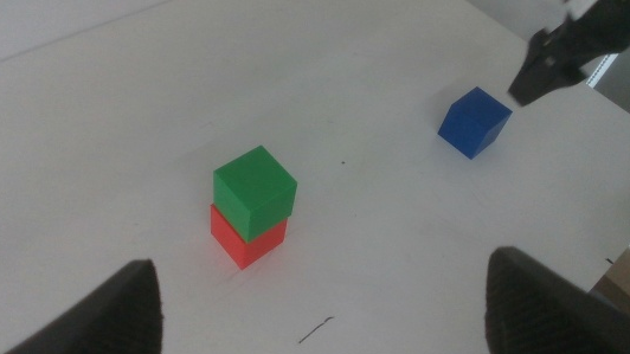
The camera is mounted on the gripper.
fingertips → the green cube (centimeters): 32
